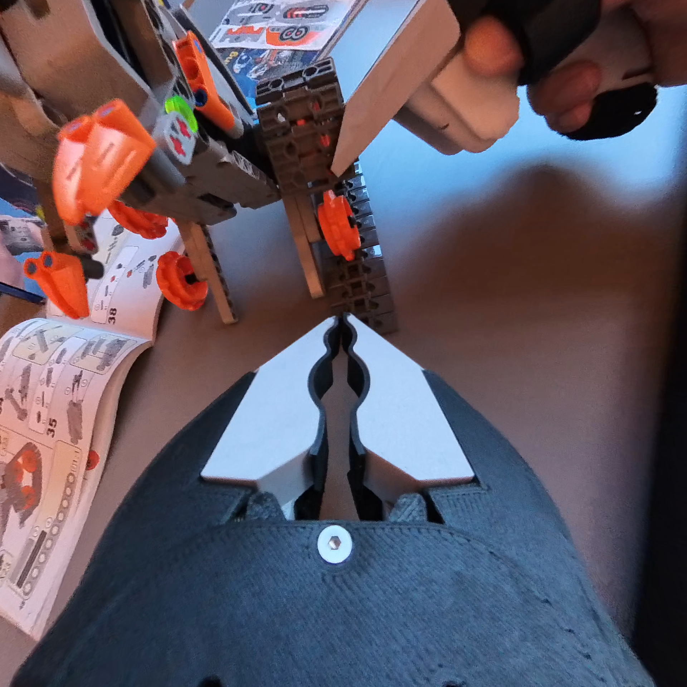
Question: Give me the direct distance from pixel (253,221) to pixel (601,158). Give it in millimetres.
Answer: My estimate is 227 mm.

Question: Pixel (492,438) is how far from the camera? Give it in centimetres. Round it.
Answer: 7 cm.

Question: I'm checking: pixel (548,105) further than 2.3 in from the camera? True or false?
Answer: True.

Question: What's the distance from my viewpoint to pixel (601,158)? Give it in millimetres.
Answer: 167 mm.

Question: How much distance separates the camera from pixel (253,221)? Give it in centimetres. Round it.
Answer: Pixel (253,221) sits about 22 cm away.

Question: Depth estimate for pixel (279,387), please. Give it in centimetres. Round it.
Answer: Close to 9 cm.

